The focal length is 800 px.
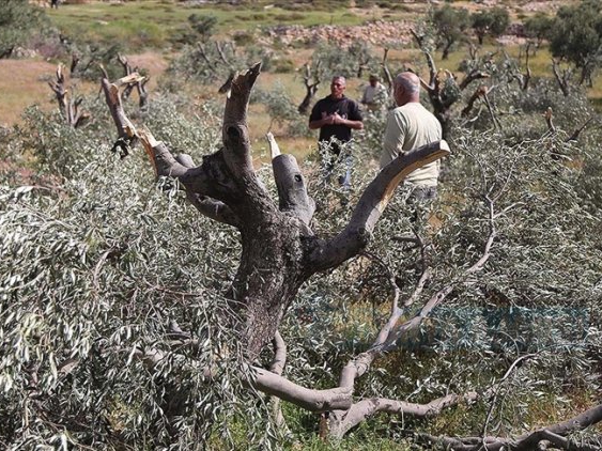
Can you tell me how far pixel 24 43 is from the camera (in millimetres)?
31944

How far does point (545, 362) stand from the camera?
4.81m

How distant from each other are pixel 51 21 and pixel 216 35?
39.1ft

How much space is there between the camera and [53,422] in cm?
326

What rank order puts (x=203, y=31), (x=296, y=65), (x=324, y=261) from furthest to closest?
(x=203, y=31)
(x=296, y=65)
(x=324, y=261)

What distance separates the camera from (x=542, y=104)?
1900cm

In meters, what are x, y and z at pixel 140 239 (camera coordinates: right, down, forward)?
(-0.65, 0.06, 3.22)

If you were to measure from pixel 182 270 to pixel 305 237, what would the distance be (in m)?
0.73

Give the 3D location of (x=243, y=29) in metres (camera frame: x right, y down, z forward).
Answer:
(-4.44, -15.08, 61.31)

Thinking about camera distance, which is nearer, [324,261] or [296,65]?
[324,261]

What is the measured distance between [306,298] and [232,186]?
1.40 meters

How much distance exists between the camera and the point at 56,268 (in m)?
2.98

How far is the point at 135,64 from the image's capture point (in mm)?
35787

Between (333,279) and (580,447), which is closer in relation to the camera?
(580,447)

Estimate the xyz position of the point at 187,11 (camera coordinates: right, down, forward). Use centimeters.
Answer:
(-1110, -2100, 7792)

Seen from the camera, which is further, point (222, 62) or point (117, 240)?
point (222, 62)

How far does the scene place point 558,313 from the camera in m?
5.29

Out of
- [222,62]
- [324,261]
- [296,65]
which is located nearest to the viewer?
[324,261]

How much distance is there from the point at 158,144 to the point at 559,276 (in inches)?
113

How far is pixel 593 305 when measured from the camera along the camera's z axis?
535cm

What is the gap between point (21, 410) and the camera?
305cm

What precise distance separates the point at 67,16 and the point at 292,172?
63.9 m

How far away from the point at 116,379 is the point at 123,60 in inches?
594
